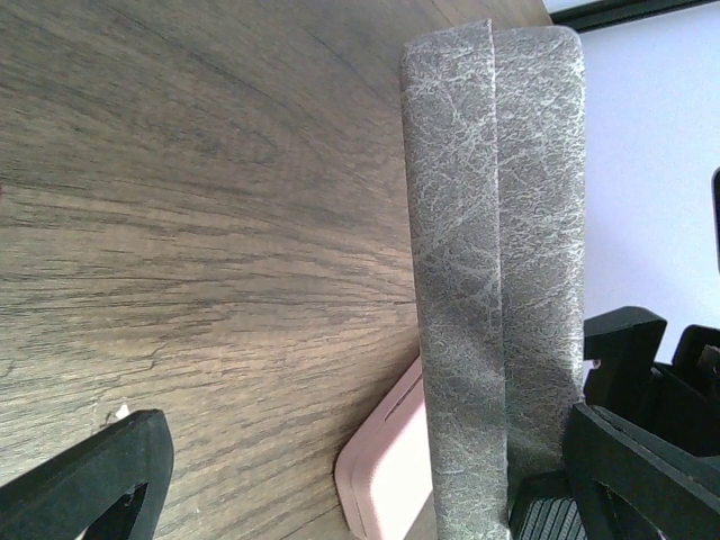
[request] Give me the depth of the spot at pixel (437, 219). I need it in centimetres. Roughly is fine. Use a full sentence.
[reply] The spot at pixel (437, 219) lies at roughly 9 centimetres from the camera.
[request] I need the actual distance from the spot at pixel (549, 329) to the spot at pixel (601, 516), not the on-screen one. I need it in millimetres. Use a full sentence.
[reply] The segment joining the spot at pixel (549, 329) and the spot at pixel (601, 516) has a length of 35 millimetres.
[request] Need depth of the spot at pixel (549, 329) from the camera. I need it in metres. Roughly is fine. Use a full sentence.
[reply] The spot at pixel (549, 329) has a depth from the camera of 0.09 metres.
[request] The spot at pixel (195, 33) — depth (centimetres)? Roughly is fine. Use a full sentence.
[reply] The spot at pixel (195, 33) is at a depth of 17 centimetres.
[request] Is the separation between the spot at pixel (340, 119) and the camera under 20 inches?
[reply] yes
